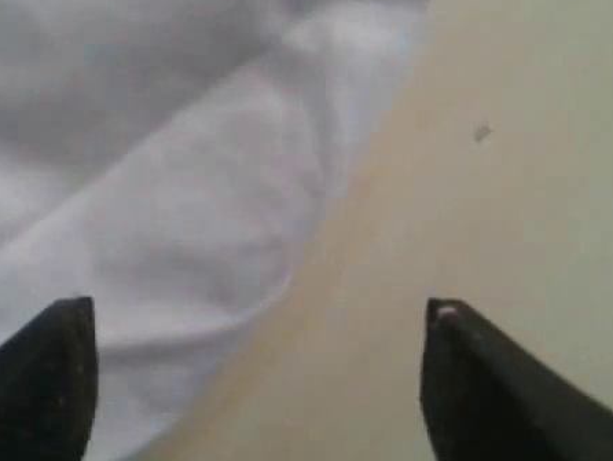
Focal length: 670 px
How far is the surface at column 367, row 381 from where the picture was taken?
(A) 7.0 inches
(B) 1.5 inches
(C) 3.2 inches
(A) 7.0 inches

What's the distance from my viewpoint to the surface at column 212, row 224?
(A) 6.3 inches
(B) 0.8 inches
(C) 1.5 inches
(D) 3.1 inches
(A) 6.3 inches

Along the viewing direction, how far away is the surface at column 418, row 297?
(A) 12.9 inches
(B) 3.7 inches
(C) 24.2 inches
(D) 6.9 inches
(D) 6.9 inches

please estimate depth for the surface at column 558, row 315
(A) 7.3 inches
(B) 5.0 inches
(A) 7.3 inches

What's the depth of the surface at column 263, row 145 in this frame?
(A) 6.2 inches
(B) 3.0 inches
(A) 6.2 inches

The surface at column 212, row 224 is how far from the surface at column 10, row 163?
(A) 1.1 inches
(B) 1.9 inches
(B) 1.9 inches

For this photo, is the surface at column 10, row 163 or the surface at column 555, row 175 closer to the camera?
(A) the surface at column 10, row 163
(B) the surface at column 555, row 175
(A) the surface at column 10, row 163

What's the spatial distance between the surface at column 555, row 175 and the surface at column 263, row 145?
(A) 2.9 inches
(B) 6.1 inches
(A) 2.9 inches

